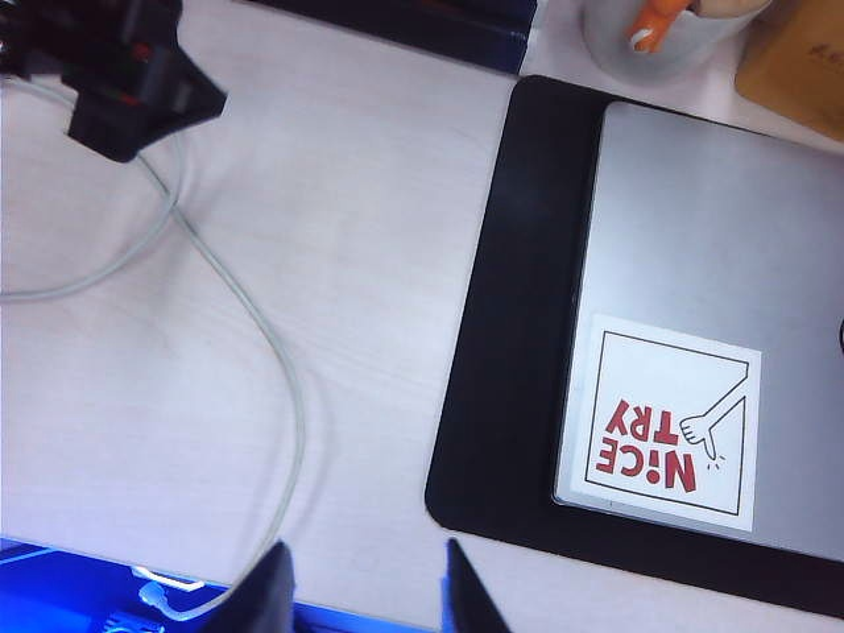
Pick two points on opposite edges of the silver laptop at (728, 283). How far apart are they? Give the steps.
True size ≈ 23.1 cm
Opposite edges: (697, 531), (748, 132)
Size in the image = √((748 - 697)² + (531 - 132)²) = 402 px
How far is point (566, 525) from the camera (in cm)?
29.7
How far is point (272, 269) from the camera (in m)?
0.32
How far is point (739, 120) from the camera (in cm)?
38.5
